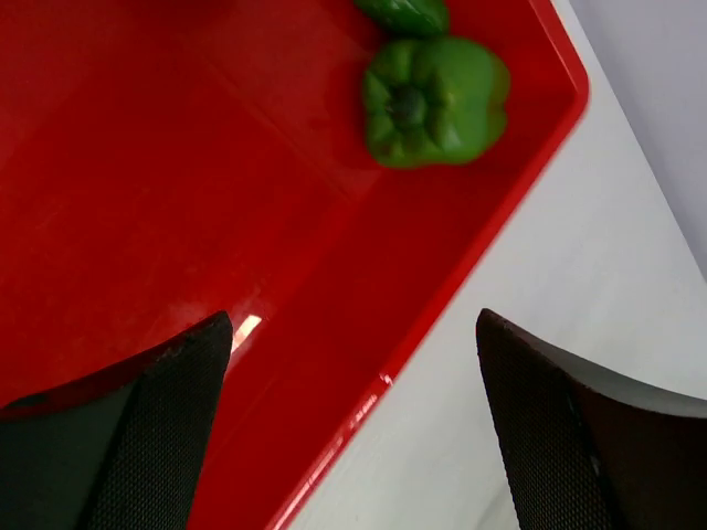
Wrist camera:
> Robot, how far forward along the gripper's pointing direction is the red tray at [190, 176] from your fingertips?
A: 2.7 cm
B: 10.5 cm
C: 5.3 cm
B
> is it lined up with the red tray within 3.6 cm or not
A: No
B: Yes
A
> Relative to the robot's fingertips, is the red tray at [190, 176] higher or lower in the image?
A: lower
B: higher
B
